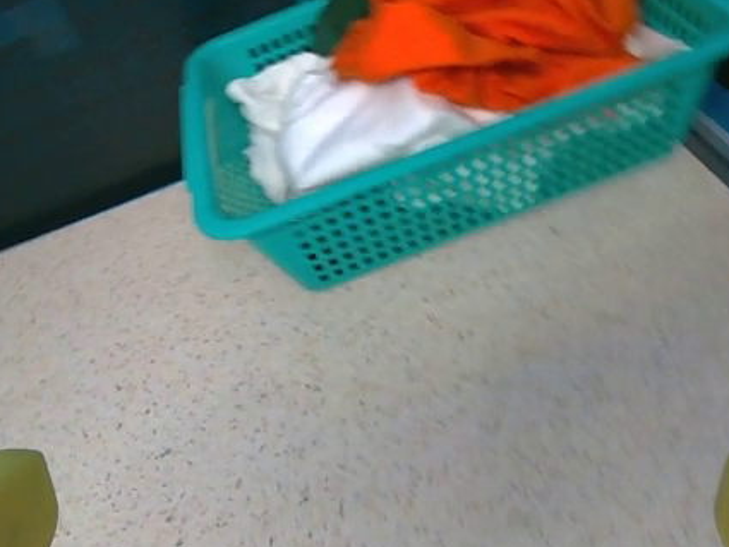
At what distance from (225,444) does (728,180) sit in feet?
1.196

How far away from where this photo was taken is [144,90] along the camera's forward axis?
578 millimetres

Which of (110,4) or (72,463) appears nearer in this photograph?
(72,463)

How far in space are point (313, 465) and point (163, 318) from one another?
0.185 metres

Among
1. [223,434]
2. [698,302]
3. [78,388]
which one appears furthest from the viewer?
[78,388]

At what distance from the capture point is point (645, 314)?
1.261 ft

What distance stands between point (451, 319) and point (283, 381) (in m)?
0.113

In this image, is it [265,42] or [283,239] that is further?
[265,42]

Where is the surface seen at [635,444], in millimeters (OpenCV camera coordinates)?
(136, 86, 338)

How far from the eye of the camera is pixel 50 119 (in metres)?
0.577

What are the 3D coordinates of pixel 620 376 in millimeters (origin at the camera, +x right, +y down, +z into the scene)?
(138, 55, 365)

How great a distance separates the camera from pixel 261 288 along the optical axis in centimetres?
49.4

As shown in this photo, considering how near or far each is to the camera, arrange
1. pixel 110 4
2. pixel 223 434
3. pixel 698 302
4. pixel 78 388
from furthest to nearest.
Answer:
1. pixel 110 4
2. pixel 78 388
3. pixel 223 434
4. pixel 698 302

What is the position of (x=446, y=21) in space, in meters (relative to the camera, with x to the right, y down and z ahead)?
(0.048, -0.146, 0.380)

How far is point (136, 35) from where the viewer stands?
0.545m

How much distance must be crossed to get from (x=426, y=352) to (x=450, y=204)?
0.095 meters

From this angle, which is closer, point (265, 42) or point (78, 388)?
point (78, 388)

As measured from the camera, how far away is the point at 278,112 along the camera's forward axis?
0.529 m

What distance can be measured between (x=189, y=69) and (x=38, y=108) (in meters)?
0.147

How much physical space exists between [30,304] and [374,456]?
0.347 metres

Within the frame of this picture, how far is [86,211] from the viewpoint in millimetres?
647

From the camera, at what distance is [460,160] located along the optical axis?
0.386m

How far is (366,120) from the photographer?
41.1 centimetres
